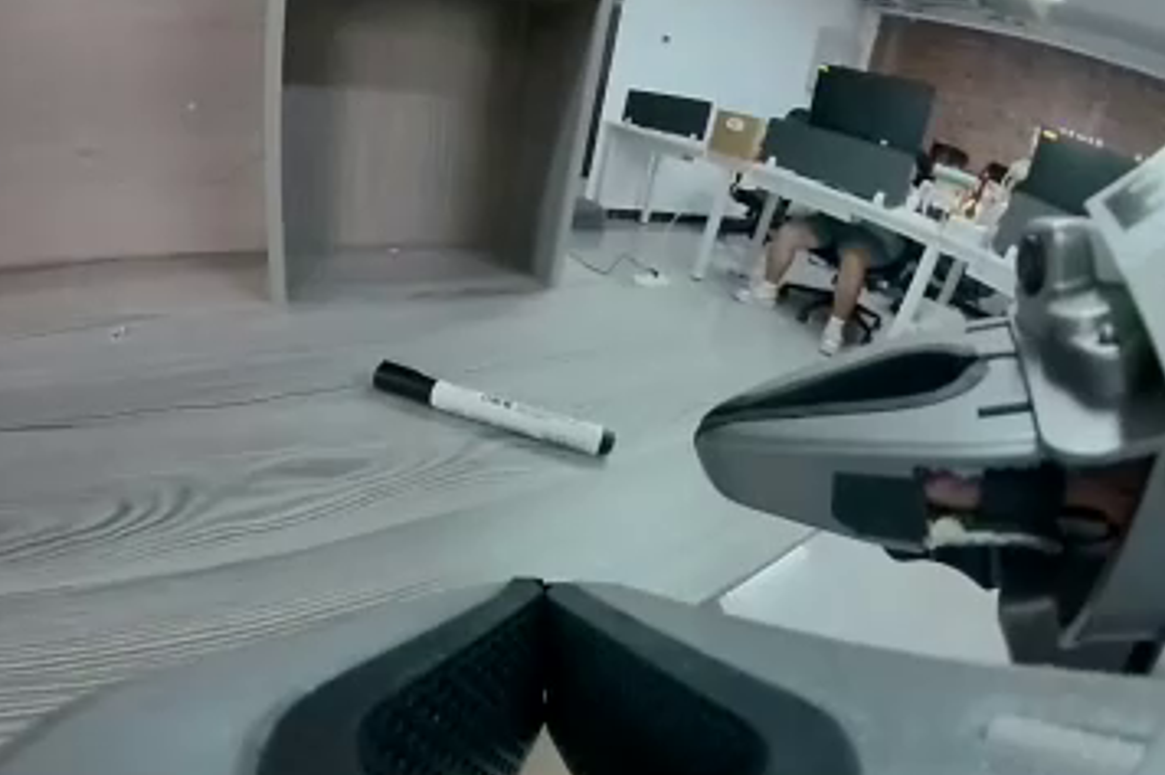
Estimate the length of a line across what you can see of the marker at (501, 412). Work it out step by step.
True span: about 14.7 cm
Endpoints: (374, 373), (611, 447)
Span in pixels = sqrt((611 - 374)^2 + (447 - 373)^2) = 248 px
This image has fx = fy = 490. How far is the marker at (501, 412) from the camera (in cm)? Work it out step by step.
Depth = focal length * true span / span in pixels = 490 * 14.7 / 248 = 29.0 cm
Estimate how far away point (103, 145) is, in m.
0.332
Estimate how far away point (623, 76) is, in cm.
336.7
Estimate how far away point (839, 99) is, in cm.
203.1
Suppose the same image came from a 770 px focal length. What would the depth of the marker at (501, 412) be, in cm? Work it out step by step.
Depth = focal length * true span / span in pixels = 770 * 14.7 / 248 = 45.6 cm
